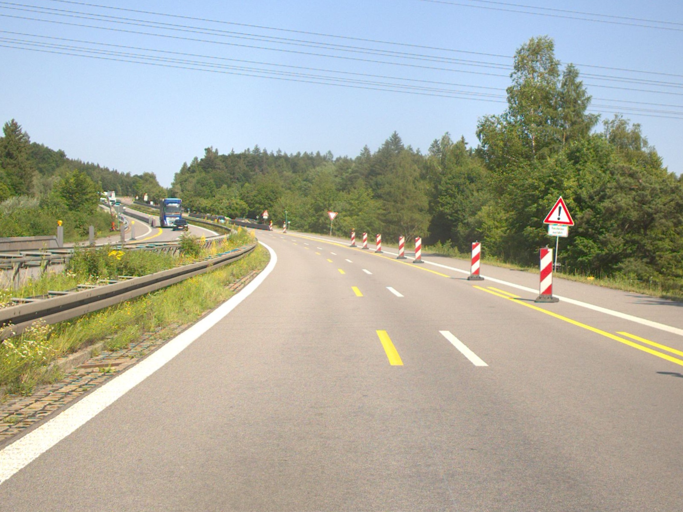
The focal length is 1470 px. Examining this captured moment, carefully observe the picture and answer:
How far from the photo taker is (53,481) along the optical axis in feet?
28.7

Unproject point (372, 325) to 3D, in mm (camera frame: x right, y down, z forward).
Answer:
(485, 1068, 22758)

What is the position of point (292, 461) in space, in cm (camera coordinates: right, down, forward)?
(-32, 132, 954)

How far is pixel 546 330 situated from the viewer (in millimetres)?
21848

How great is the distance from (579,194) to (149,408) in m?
52.0

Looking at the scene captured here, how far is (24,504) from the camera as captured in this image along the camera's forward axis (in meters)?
7.99

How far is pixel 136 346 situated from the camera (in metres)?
18.7

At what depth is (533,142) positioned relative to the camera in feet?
254

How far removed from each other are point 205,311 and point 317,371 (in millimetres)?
10111

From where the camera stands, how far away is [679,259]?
53674mm

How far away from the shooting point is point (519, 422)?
11.5 metres

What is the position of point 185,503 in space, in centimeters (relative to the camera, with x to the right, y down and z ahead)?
(-86, 135, 808)

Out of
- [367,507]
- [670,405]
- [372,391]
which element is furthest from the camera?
[372,391]

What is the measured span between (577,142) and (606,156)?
2.71 meters

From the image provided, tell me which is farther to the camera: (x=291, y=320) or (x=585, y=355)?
(x=291, y=320)

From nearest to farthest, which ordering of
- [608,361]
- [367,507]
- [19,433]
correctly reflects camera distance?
[367,507], [19,433], [608,361]

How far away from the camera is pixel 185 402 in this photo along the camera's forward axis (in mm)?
12791

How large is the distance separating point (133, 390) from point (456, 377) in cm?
339

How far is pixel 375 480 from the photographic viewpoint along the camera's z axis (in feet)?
29.0

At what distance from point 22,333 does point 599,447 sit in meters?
6.31

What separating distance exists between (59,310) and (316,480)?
753 cm

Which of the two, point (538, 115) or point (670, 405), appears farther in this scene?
point (538, 115)

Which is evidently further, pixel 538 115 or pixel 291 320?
pixel 538 115
